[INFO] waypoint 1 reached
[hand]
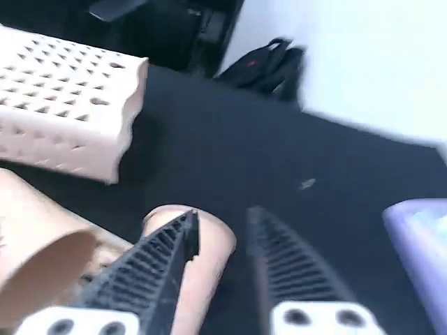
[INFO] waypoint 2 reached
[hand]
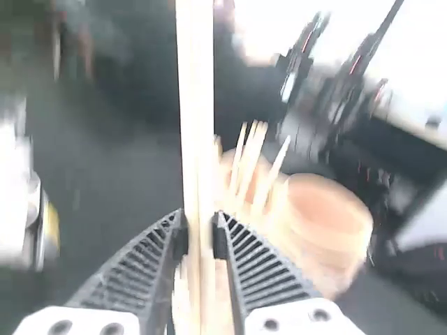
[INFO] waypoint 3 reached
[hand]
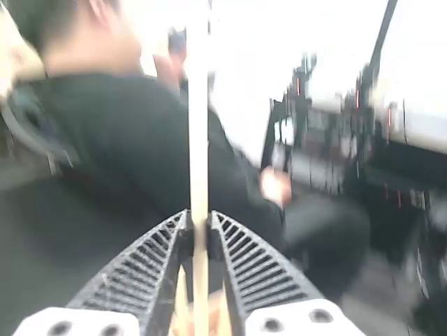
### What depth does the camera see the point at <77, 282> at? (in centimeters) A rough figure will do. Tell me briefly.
Roughly 35 cm from the viewpoint.

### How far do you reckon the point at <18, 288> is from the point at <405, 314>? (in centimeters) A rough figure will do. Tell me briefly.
Approximately 111 cm.

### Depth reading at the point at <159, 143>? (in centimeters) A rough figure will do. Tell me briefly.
38 cm.

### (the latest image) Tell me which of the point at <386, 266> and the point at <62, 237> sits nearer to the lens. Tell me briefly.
It's the point at <62, 237>.

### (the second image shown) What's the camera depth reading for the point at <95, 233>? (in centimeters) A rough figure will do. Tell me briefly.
Looks like 37 cm.

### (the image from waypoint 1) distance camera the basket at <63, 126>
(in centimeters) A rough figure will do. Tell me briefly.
It's roughly 26 cm from the lens.

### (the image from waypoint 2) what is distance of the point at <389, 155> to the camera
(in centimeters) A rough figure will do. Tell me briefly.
142 cm from the camera.

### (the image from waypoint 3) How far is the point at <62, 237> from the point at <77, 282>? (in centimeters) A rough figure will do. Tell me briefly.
Best guess: 8 cm.

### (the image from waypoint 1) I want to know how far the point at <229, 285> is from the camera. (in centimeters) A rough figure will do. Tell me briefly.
Somewhere near 27 cm.

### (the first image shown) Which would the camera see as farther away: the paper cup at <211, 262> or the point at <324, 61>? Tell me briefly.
Farther: the point at <324, 61>

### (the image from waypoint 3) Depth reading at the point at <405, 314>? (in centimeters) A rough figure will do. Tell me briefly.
Approximately 101 cm.

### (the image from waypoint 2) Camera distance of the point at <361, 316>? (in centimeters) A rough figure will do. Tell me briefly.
I'd say 38 cm.

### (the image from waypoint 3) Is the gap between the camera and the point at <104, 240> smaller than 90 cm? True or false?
True

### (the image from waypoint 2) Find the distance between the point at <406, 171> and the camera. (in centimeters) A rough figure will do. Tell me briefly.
Roughly 142 cm from the viewpoint.

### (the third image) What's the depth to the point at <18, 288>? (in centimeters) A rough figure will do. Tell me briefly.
Roughly 34 cm from the viewpoint.

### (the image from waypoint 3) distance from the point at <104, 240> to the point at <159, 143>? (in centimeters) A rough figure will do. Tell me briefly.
I get 14 cm.

